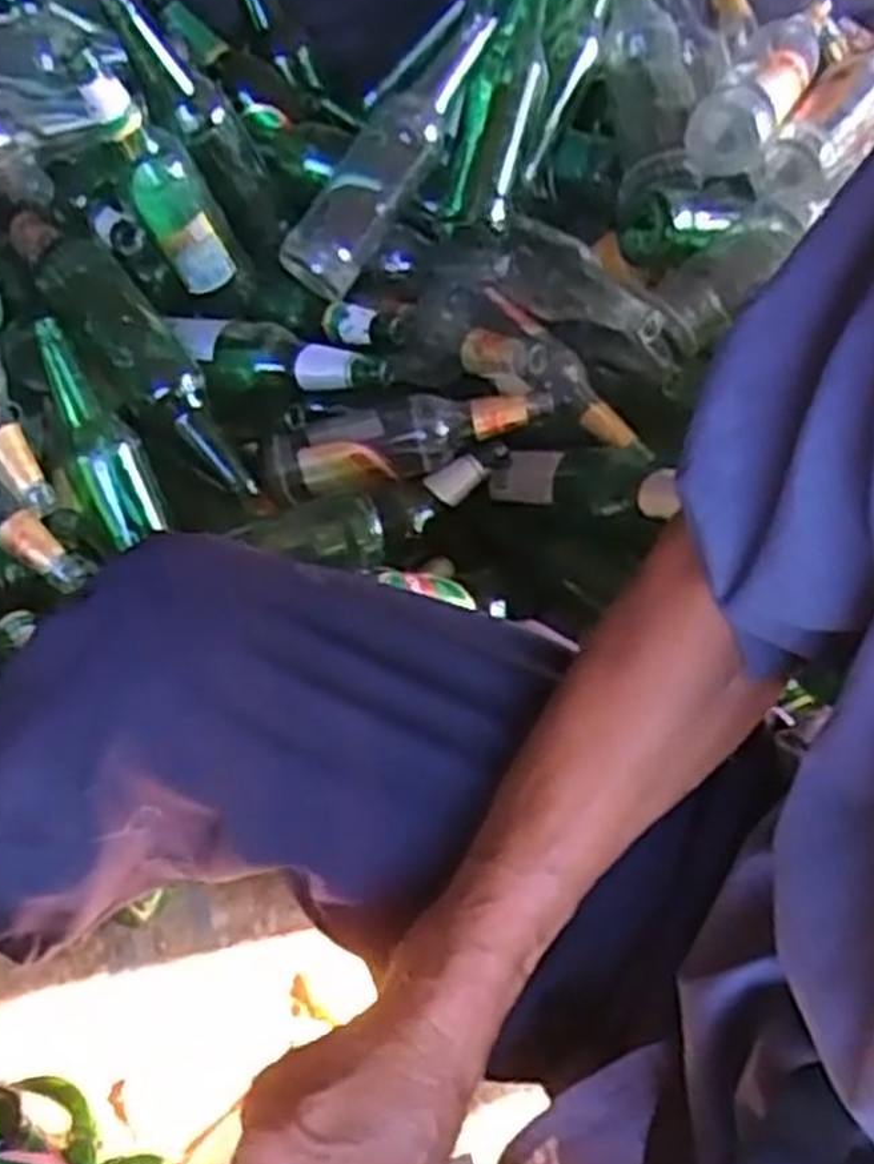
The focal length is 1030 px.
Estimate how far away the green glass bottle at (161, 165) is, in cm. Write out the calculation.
Opposite edges: (88, 55), (221, 294)
Physical size ≈ 22.6 cm
Apparent size = sqrt((221 - 88)^2 + (294 - 55)^2) = 274 px
Distance from the camera = focal length * physical size / apparent size = 1030 * 22.6 / 274 = 85.0 cm
